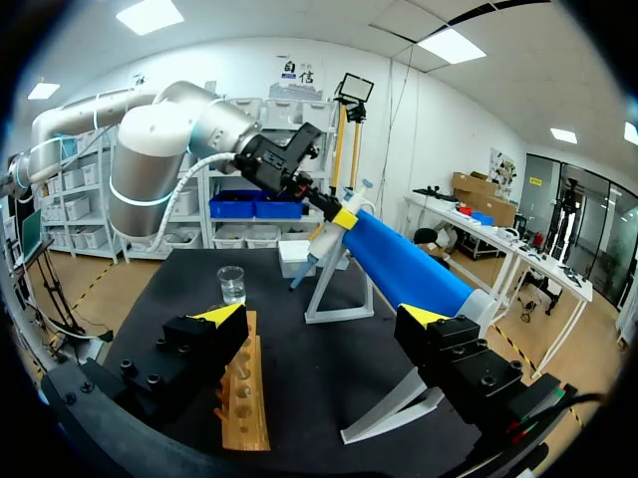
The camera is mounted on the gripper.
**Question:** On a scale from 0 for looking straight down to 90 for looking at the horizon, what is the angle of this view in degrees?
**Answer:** approximately 66 deg

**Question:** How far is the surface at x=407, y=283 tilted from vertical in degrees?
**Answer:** approximately 18 deg

